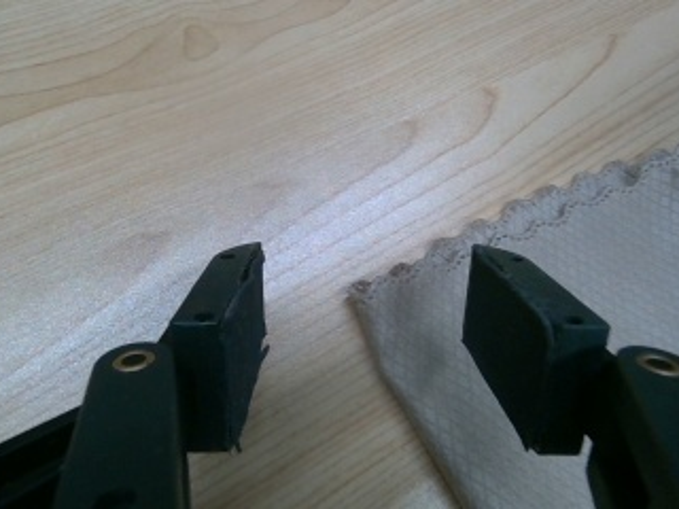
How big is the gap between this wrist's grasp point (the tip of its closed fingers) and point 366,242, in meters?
0.018

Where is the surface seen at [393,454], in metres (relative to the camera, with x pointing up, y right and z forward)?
(-0.047, 0.013, 0.108)

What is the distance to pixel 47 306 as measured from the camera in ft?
0.351

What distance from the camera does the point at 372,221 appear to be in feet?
0.429

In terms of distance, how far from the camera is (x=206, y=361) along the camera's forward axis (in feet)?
0.229

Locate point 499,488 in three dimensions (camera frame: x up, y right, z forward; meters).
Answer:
(-0.046, 0.032, 0.092)

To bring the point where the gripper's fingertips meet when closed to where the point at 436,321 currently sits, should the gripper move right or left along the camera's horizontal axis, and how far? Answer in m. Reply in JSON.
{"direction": "right", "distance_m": 0.019}

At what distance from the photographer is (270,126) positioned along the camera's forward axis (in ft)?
0.452

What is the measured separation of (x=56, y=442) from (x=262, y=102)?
10.8 cm

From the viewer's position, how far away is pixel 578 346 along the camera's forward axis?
6.9 centimetres

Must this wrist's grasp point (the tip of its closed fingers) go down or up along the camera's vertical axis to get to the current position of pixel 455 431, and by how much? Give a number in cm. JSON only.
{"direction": "down", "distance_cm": 3.4}

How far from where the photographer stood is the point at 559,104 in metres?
0.161

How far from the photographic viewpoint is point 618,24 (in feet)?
0.603

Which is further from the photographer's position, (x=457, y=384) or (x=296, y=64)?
(x=296, y=64)

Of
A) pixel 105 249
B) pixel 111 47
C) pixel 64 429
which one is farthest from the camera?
pixel 111 47

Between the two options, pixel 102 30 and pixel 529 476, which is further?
pixel 102 30

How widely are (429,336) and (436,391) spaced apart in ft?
0.044

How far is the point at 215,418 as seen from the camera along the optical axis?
0.072 metres

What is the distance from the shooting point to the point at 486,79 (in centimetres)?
16.0

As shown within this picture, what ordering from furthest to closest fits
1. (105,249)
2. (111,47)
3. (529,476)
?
(111,47) > (105,249) > (529,476)

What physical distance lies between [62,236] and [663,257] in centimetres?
17.1

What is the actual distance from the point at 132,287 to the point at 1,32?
0.311ft

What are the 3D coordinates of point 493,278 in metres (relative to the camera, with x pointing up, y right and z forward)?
(-0.005, 0.028, 0.086)

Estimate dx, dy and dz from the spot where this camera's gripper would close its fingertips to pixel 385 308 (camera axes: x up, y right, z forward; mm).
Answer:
(-6, 7, 6)

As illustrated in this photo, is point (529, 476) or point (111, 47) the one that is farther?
point (111, 47)

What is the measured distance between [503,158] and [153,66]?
113 mm
